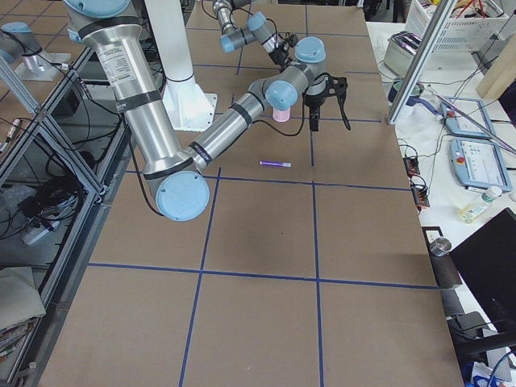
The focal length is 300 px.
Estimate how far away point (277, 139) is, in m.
1.389
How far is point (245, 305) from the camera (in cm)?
96.0
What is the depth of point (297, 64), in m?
0.766
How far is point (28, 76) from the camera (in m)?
1.692
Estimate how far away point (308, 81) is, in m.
0.779
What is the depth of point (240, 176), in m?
1.261
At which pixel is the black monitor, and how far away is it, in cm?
(486, 260), 85.7 cm
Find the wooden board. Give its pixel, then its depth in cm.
(502, 71), 158.9 cm
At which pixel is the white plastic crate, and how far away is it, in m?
(470, 24), 1.845 m
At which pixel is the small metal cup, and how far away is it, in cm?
(440, 247), 108.9 cm
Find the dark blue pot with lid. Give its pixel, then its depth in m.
(414, 98), 1.628 m
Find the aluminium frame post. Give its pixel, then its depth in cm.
(422, 60), 115.3 cm
